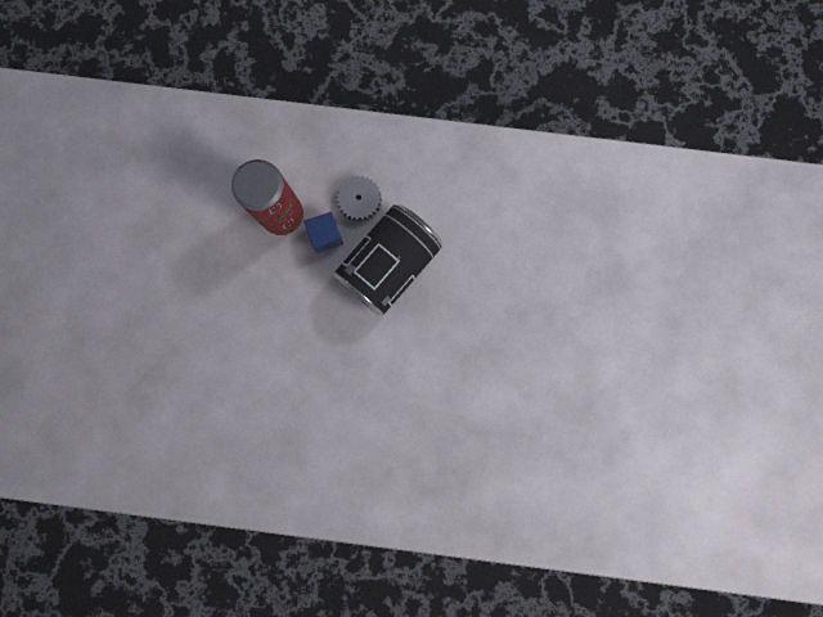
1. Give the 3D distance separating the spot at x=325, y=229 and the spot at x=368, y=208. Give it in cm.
5.8cm
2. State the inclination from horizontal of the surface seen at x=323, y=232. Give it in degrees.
0°
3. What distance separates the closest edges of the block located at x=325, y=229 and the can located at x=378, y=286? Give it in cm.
2.1cm
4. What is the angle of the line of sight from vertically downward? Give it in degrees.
5°
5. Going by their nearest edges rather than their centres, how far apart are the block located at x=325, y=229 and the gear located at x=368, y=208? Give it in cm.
1.0cm
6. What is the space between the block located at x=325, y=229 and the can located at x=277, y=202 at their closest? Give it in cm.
0.8cm
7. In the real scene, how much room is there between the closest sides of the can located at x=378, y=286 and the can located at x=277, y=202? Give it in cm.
7.5cm
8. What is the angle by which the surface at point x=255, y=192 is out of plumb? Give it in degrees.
90°
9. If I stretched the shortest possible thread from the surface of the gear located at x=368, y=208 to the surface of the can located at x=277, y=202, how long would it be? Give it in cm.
4.2cm
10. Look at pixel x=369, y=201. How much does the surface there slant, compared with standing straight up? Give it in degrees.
89°
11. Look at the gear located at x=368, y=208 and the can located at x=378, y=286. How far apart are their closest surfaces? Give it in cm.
1.9cm
